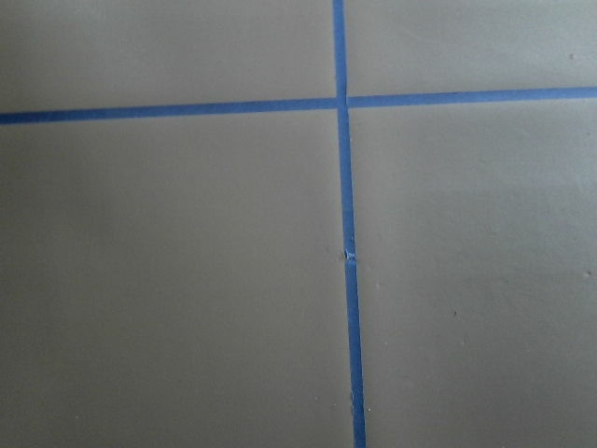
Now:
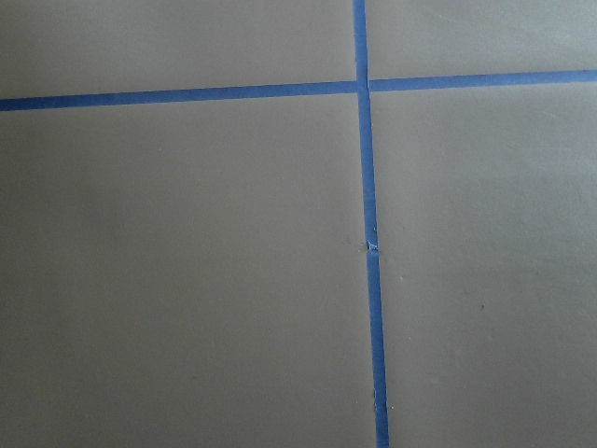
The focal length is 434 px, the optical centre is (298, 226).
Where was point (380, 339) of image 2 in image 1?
[357, 343]
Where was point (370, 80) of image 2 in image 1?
[349, 97]
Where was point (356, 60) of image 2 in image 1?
[336, 78]
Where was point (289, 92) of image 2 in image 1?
[272, 108]
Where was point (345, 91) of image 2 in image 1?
[325, 107]
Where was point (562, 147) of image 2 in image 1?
[532, 161]
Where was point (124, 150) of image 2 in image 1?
[115, 163]
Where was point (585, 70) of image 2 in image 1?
[553, 88]
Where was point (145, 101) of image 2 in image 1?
[136, 116]
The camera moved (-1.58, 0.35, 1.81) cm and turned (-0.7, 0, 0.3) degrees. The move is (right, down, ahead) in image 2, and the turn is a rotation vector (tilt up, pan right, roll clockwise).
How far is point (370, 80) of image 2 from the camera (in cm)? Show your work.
In image 1: (349, 97)
Lens distortion: small
Corrected for the turn = (349, 97) rotated by (0.7, 0, -0.3) degrees = (348, 91)
Disparity in x = 348 - 370 = -22 px
Pixels from centre = 348 - 298 = 50 px
Depth = (focal length × move right - pixels from centre × move ahead) / disparity = (434 × (-1.58) - 50 × 1.81) / (-22) = (-685.72 - 90.5) / (-22) = -776.22 / (-22) = 35.3 cm
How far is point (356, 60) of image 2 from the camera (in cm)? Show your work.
In image 1: (336, 78)
Lens distortion: small
Corrected for the turn = (336, 78) rotated by (0.7, 0, -0.3) degrees = (335, 72)
Disparity in x = 335 - 356 = -21 px
Pixels from centre = 335 - 298 = 37 px
Depth = (focal length × move right - pixels from centre × move ahead) / disparity = (434 × (-1.58) - 37 × 1.81) / (-21) = (-685.72 - 66.97) / (-21) = -752.69 / (-21) = 35.8 cm
